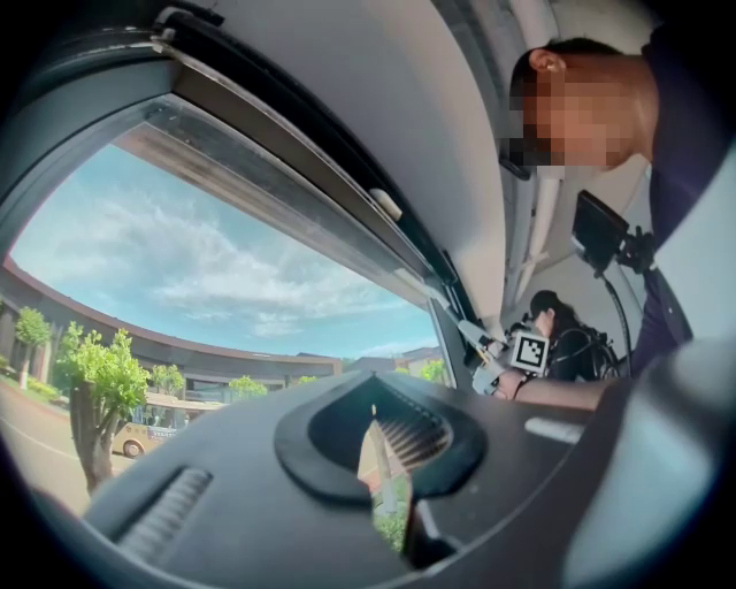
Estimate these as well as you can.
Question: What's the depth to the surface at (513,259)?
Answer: Somewhere near 1.133 metres.

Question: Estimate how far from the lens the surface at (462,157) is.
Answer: I'd estimate 0.310 metres.

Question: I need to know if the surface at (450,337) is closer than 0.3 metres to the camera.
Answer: no

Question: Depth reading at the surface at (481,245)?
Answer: Estimated at 0.608 metres.

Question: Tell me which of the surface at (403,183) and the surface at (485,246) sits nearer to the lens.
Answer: Closer: the surface at (403,183)

